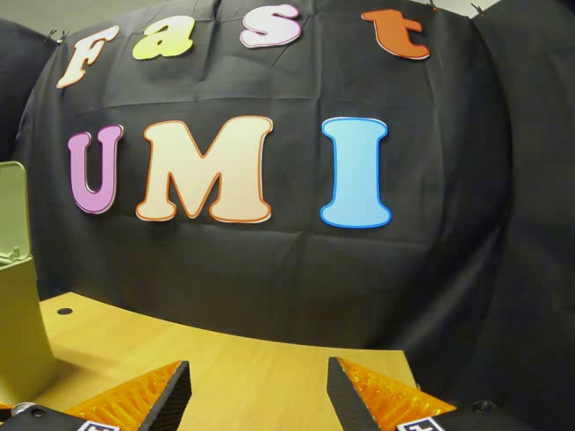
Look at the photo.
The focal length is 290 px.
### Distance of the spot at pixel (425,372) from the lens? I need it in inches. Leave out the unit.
25.8

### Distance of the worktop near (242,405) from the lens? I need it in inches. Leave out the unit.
16.3

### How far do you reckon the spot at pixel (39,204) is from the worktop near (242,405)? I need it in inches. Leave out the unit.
43.6

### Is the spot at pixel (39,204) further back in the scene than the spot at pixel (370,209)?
Yes

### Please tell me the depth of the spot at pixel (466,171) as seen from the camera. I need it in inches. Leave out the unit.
25.4

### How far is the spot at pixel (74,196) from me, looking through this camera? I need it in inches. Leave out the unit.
30.7

